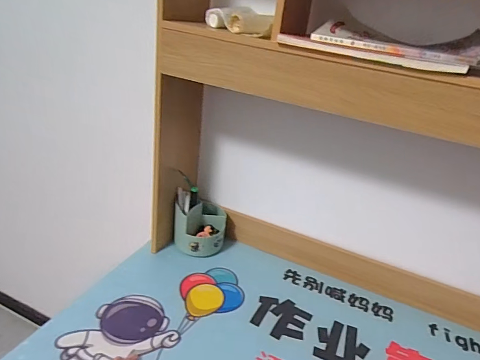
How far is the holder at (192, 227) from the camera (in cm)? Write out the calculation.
Edges: (201, 199), (201, 257)
Actual size ~ 13.8 cm
Size in pixels = 257 - 199 = 58 px
Focal length ~ 360 px
Distance = focal length * actual size / size in pixels = 360 * 13.8 / 58 = 85.7 cm
